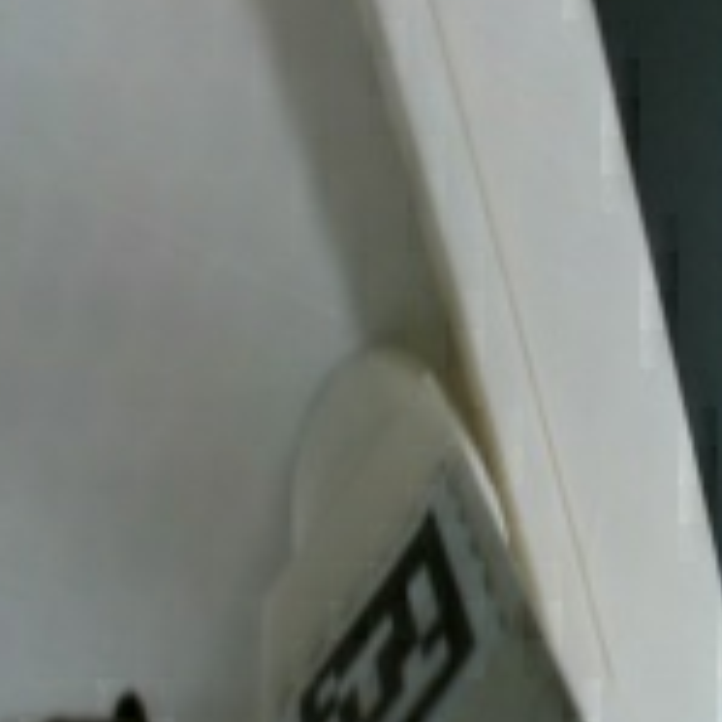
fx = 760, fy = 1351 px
<question>Is the spot at pixel (109, 661) nearer than 20 cm to the camera or not?</question>
<answer>Yes.</answer>
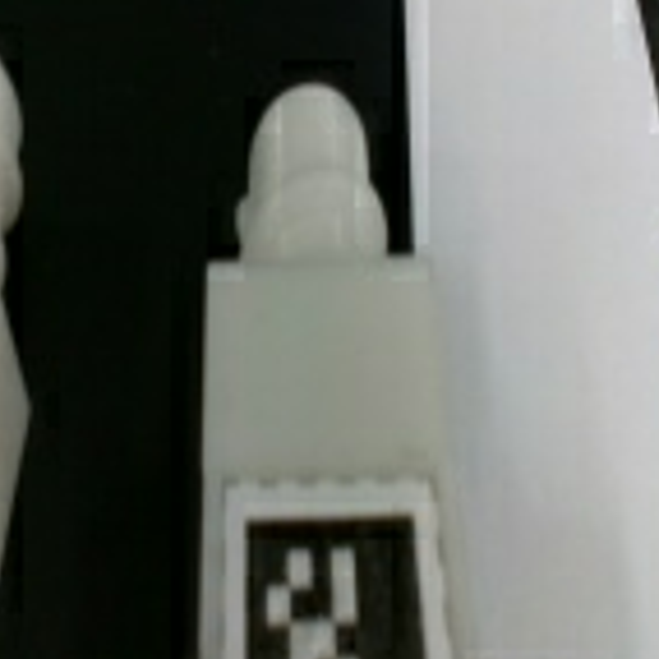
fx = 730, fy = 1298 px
<question>Is the spot at pixel (52, 610) nearer than 6 cm to the camera or not?</question>
<answer>No.</answer>
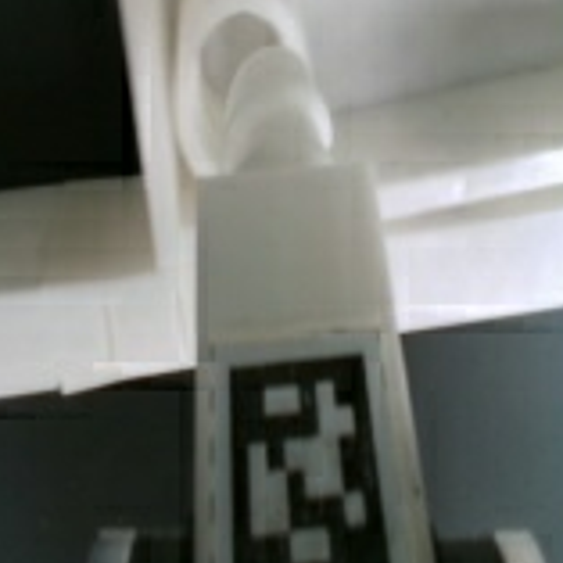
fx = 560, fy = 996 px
<question>Is the spot at pixel (213, 152) nearer than 30 cm to the camera or not?</question>
<answer>Yes.</answer>
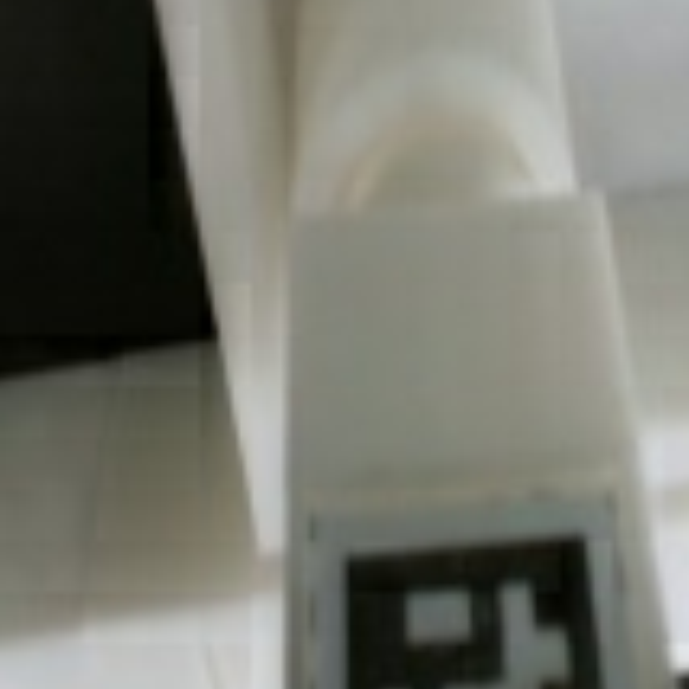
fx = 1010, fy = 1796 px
<question>Is the spot at pixel (74, 621) nearer than 30 cm to the camera or not?</question>
<answer>Yes.</answer>
